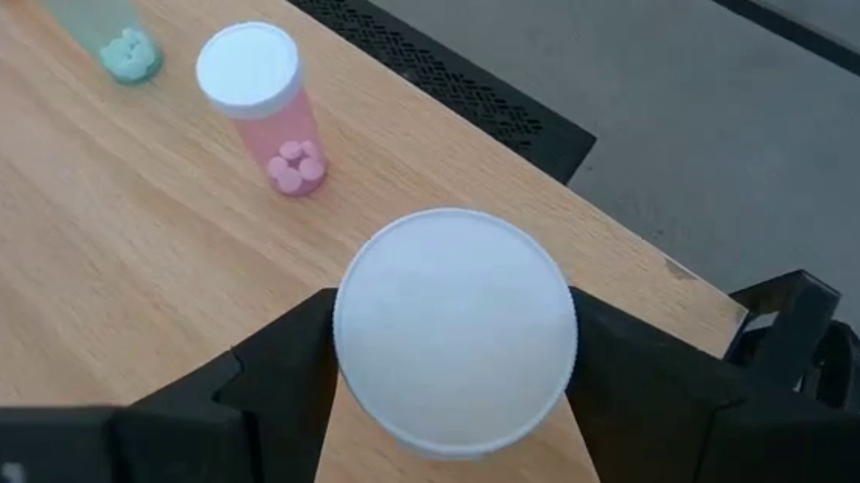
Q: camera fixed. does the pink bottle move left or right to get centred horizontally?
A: right
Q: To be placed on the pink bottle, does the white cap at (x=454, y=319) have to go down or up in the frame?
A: up
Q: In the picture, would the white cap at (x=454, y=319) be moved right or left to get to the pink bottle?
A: left
